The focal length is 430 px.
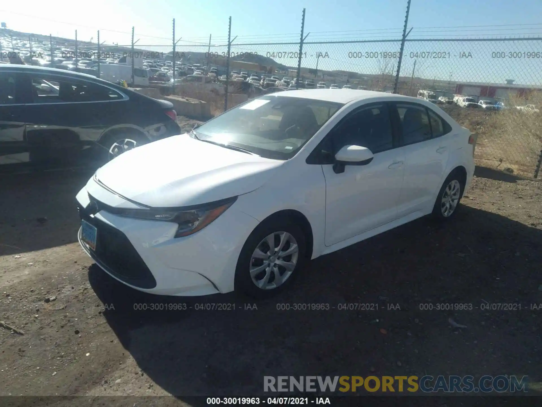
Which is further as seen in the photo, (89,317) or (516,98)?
(516,98)

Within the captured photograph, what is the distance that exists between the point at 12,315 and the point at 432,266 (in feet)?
11.9

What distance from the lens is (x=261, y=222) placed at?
3121 mm

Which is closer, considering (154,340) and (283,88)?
(154,340)

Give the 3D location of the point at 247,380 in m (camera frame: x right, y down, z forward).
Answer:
(-0.14, 1.08, 2.62)

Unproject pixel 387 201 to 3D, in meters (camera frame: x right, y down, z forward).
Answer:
(1.14, -0.02, 4.22)

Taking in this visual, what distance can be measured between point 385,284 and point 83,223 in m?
2.60

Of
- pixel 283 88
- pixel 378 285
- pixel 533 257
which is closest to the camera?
pixel 378 285

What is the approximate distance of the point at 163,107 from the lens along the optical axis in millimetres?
6566

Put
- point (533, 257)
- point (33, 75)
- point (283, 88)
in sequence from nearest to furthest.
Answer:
point (533, 257), point (33, 75), point (283, 88)

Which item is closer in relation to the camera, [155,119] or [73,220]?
[73,220]

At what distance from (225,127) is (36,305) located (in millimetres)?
2258

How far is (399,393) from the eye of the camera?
8.57 ft

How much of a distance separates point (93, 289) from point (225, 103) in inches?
343

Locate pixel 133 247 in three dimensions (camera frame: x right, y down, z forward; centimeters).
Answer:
(-94, 30, 293)

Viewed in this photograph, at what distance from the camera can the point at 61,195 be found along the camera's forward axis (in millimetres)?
5586

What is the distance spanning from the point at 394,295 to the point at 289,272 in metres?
0.95

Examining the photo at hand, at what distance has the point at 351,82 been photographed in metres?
18.6

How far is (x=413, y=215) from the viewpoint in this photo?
4703 mm

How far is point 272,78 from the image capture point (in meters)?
35.8

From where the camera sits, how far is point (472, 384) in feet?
8.90

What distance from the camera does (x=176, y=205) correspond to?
292 cm

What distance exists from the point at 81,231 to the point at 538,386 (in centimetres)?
345
